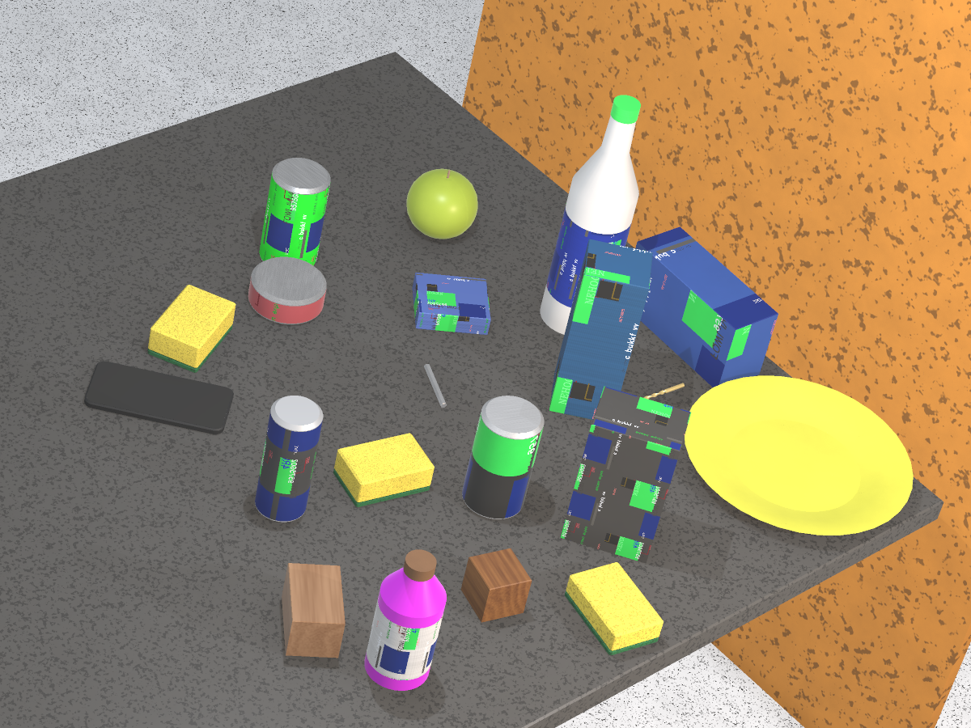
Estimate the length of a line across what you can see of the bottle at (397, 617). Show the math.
Real span ≈ 6.3 cm
Opposite edges: (374, 612), (439, 627)
Apparent span = √((439 - 374)² + (627 - 612)²) = 67 px
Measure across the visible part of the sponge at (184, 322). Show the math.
Real span ≈ 6.7 cm
Opposite edges: (167, 309), (215, 348)
Apparent span = √((215 - 167)² + (348 - 309)²) = 62 px
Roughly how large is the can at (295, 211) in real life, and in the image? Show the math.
Real span ≈ 11.2 cm
Opposite edges: (288, 256), (304, 158)
Apparent span = √((304 - 288)² + (256 - 158)²) = 99 px
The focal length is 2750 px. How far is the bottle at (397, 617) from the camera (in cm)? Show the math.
Depth = focal length × real span / apparent span = 2750 × 6.3 / 67 = 258.6 cm
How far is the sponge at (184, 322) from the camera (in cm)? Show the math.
Depth = focal length × real span / apparent span = 2750 × 6.7 / 62 = 297.2 cm
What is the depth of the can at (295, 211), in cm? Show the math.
Depth = focal length × real span / apparent span = 2750 × 11.2 / 99 = 311.1 cm
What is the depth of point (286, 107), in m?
3.376
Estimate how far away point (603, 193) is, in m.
3.012
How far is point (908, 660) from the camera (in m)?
3.393
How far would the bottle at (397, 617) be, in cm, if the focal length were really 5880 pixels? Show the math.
Depth = focal length × real span / apparent span = 5880 × 6.3 / 67 = 552.9 cm
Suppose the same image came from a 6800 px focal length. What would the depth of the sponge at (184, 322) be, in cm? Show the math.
Depth = focal length × real span / apparent span = 6800 × 6.7 / 62 = 734.8 cm
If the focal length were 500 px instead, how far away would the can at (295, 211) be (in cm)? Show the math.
Depth = focal length × real span / apparent span = 500 × 11.2 / 99 = 56.6 cm
